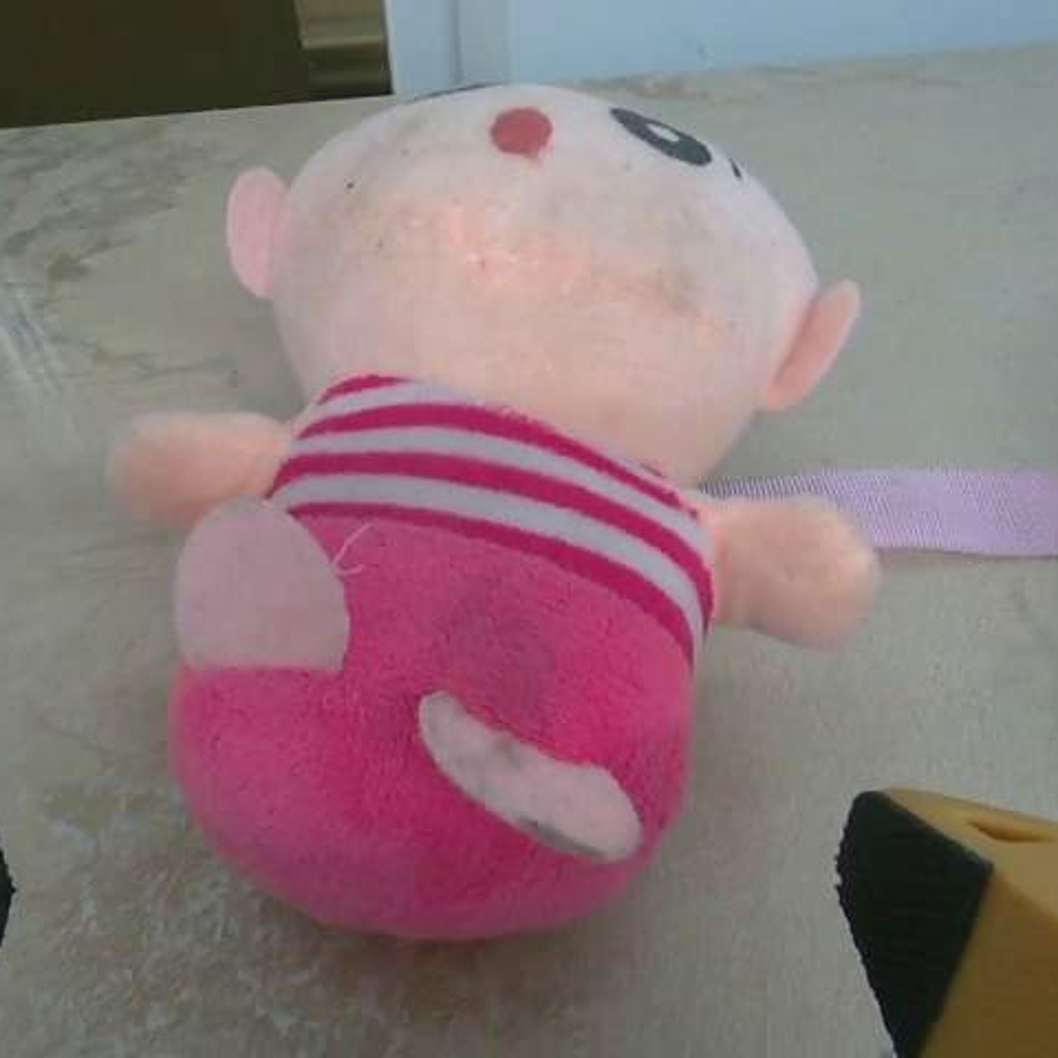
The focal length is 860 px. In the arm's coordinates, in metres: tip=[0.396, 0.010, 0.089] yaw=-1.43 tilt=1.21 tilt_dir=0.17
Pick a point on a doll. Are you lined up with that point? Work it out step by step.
Doll: pixel (503, 552)
Going straight down, the gripper lands at: (433, 933)
Offset right in the picture ≈ 0.013 m
Offset up in the picture ≈ 0.044 m
Picture right, in the arm's axes = (cos(yaw), sin(yaw)) = (cos(-1.43), sin(-1.43)) = (0.140, -0.990)
Picture up, in the arm's axes = (-sin(yaw), cos(yaw)) = (0.990, 0.140)
Move = offset right × picture right + offset up × picture up = 0.013 × (0.140, -0.990) + 0.044 × (0.990, 0.140) = (0.045, -0.007) m
New position = tip + move = (0.396, 0.010) + (0.045, -0.007) = (0.441, 0.003) m
Distance to move = √(0.045² + (-0.007)²) = 0.046 m
Lined up (within 0.02 m)? 0.046 ≥ 0.02, so no
